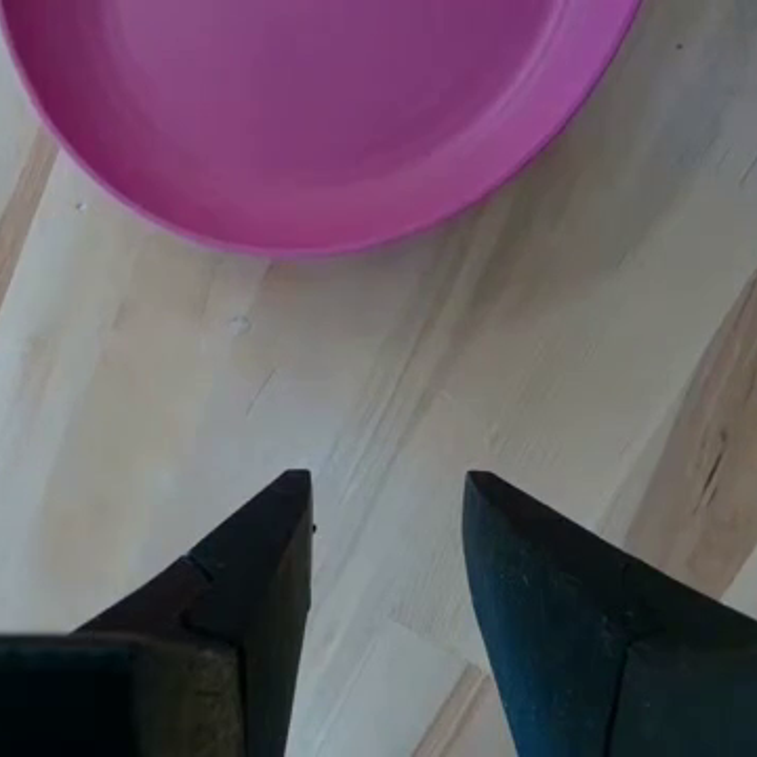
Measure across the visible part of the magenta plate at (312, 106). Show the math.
Real size ≈ 15.3 cm
Edge pixels: (49, 128), (562, 128)
Size in the image = 562 - 49 = 513 px
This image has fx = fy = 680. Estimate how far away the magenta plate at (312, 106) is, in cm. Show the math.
Depth = focal length × real size / size in the image = 680 × 15.3 / 513 = 20.3 cm
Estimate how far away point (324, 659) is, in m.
0.247
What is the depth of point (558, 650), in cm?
7.3
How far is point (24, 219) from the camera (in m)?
0.248
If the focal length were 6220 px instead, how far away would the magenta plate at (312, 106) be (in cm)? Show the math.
Depth = focal length × real size / size in the image = 6220 × 15.3 / 513 = 185.5 cm
